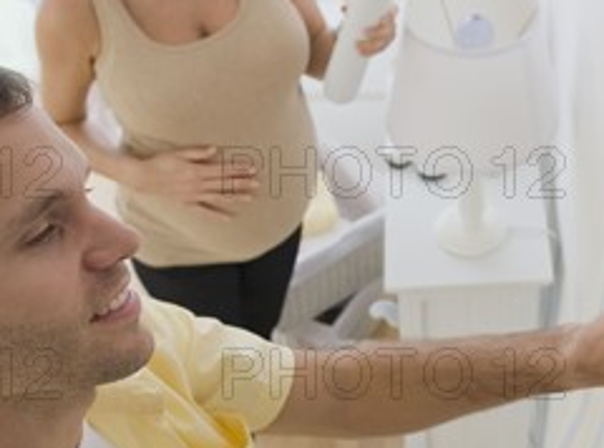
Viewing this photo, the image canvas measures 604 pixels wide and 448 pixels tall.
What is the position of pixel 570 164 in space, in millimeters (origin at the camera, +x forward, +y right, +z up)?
(2176, 481, 108)

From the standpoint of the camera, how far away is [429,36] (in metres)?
2.14

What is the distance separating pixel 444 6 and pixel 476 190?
33cm

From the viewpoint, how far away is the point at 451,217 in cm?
222

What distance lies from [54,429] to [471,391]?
1.48ft

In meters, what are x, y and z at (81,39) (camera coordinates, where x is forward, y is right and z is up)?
(1.94, -0.33, 0.28)

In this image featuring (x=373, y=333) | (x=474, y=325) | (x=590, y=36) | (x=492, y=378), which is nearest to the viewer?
(x=492, y=378)

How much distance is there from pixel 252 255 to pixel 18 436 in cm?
108

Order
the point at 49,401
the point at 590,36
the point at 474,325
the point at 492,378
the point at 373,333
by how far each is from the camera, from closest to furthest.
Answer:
the point at 49,401, the point at 492,378, the point at 590,36, the point at 474,325, the point at 373,333

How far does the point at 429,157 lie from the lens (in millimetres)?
2100

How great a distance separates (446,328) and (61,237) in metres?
1.21

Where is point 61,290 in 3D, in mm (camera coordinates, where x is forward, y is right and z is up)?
(1077, -202, -58)

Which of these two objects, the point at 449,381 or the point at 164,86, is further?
the point at 164,86

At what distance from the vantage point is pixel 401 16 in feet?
7.39

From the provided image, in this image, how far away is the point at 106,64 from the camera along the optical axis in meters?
1.96

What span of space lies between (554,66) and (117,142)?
84 centimetres

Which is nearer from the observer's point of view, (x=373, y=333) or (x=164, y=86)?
(x=164, y=86)

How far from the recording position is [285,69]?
2041 mm

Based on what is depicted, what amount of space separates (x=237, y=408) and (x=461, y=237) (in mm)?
894

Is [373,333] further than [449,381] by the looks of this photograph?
Yes

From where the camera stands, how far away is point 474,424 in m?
2.33

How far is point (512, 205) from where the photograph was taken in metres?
2.27

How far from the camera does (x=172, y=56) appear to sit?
6.39ft
